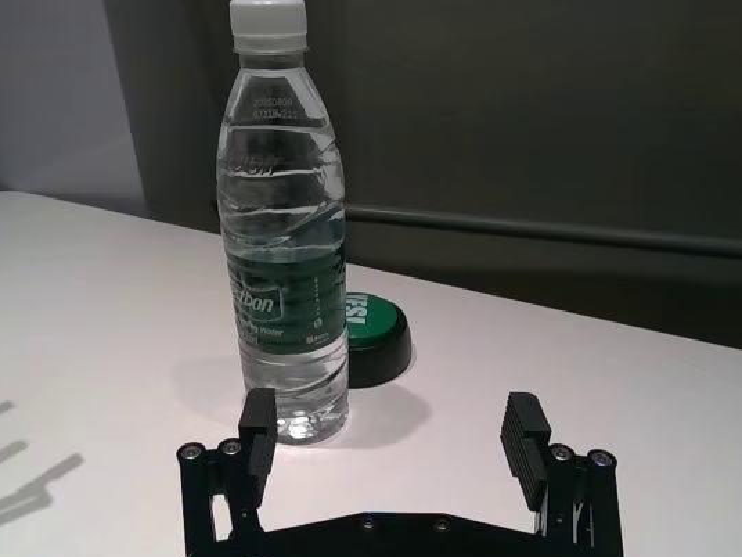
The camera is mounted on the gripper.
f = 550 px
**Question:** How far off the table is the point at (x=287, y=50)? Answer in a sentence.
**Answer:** It's 8.3 inches up.

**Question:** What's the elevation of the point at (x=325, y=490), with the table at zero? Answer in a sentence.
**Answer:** It's 0.0 inches up.

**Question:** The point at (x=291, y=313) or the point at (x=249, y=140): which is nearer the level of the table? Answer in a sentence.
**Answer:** It's the point at (x=291, y=313).

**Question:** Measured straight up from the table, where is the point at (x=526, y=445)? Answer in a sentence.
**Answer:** Its height is 4.9 inches.

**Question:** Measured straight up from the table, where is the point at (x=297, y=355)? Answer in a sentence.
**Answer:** Its height is 2.7 inches.

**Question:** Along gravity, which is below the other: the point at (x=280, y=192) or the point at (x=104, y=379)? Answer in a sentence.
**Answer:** The point at (x=104, y=379) is lower.

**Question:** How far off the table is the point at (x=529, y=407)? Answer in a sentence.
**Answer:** It's 5.0 inches up.

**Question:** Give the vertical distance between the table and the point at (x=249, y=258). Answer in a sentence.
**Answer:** Its height is 4.9 inches.

